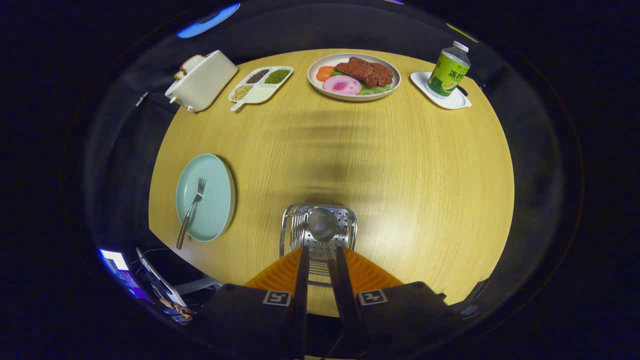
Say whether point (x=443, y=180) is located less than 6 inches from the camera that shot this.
No.

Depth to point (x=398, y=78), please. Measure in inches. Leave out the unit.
9.5

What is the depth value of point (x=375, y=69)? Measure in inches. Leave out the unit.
9.8

